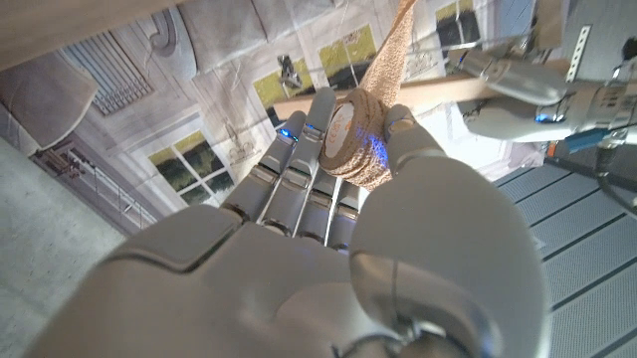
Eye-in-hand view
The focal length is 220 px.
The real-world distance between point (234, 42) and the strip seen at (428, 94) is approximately 0.498 m.
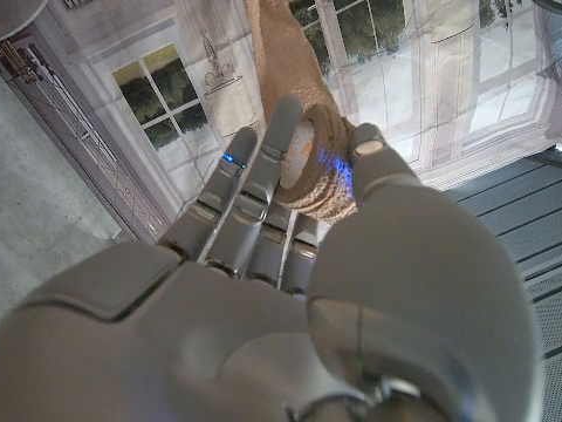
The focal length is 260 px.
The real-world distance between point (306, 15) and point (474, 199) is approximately 1.886 m.
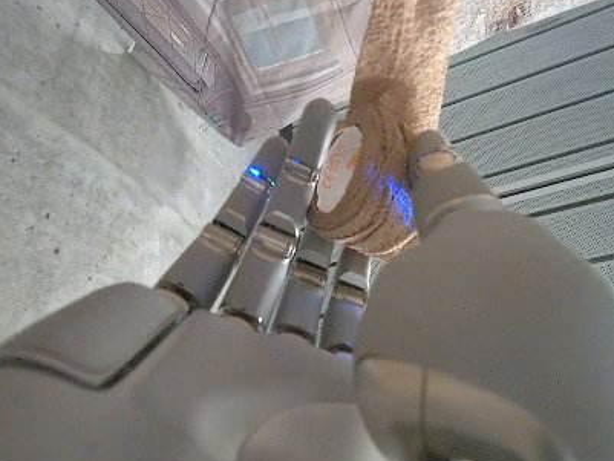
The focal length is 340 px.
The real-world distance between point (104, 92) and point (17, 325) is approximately 0.496 m.
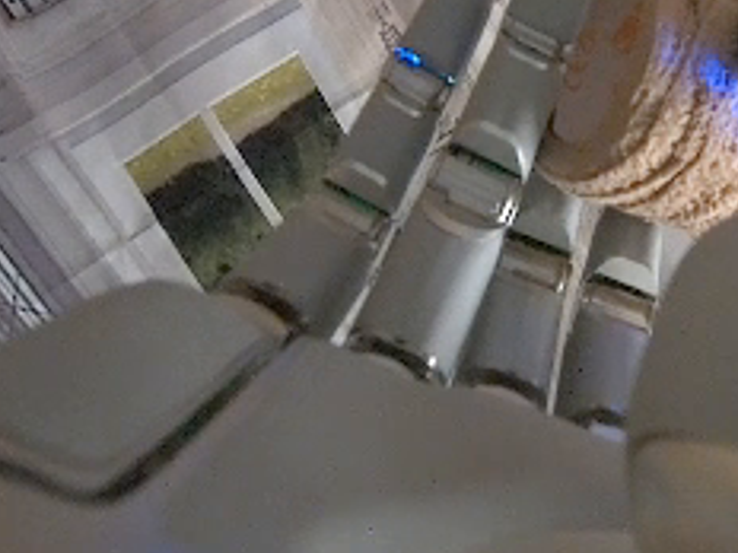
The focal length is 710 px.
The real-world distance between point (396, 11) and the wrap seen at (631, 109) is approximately 0.517 m.
